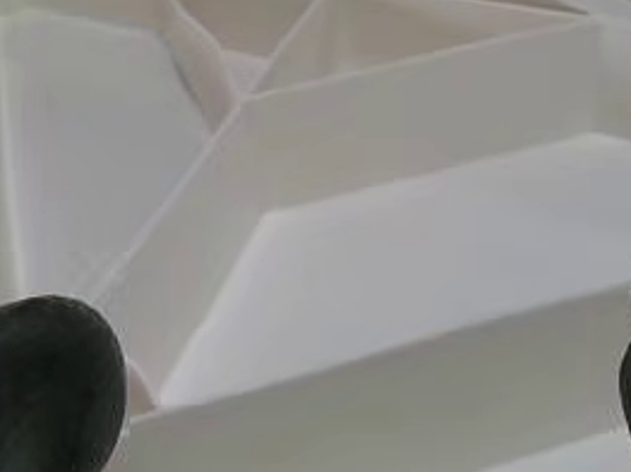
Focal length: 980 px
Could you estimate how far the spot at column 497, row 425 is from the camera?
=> about 15.1 cm
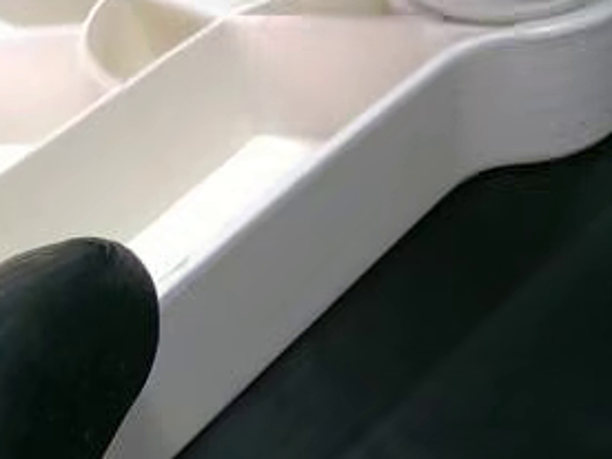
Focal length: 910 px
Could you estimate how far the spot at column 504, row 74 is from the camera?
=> about 17.5 cm
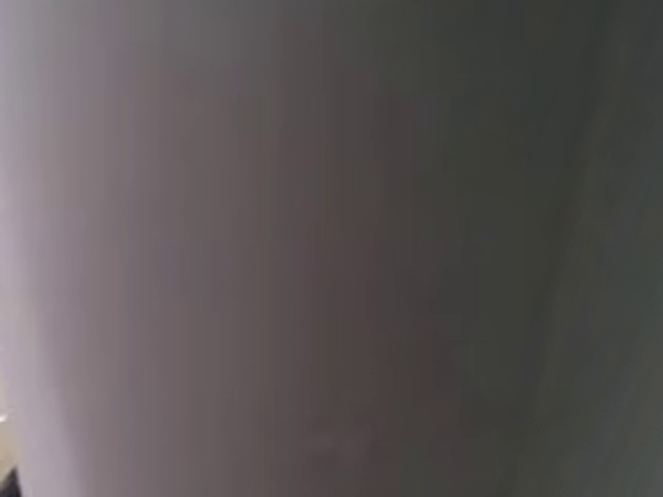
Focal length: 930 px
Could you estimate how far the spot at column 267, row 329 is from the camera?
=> about 4.8 cm
